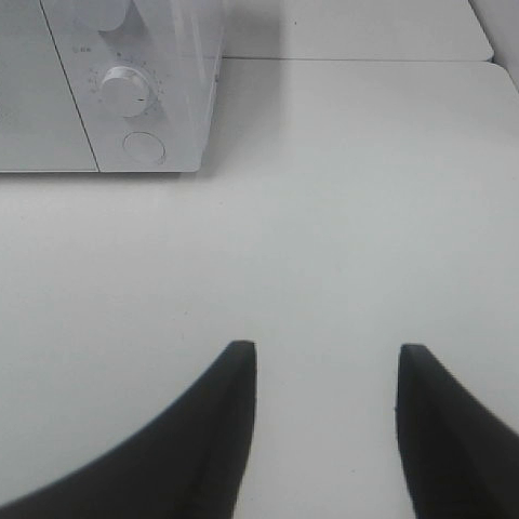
- Distance between end-effector fingertips and the microwave @ (94,88) in metres? Just the number.
= 0.407
